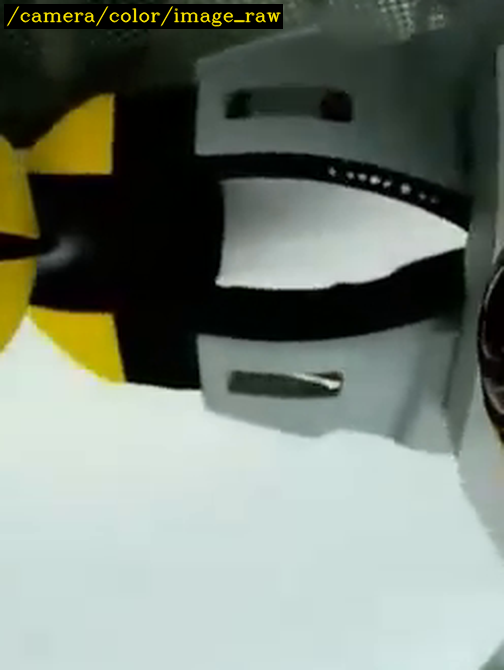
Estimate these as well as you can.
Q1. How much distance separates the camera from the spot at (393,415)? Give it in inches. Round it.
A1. 4 in

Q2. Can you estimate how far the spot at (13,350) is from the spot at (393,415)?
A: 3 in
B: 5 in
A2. B: 5 in

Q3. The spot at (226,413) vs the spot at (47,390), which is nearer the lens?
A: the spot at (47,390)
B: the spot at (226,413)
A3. B: the spot at (226,413)

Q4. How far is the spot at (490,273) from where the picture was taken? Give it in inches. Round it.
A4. 3 in

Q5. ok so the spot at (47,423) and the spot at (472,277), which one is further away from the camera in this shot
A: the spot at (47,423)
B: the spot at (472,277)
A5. A: the spot at (47,423)

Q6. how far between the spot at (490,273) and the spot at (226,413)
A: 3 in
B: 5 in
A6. A: 3 in

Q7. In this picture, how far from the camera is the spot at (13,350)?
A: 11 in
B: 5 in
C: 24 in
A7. B: 5 in

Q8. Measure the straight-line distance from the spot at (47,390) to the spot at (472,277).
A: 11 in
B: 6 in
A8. B: 6 in

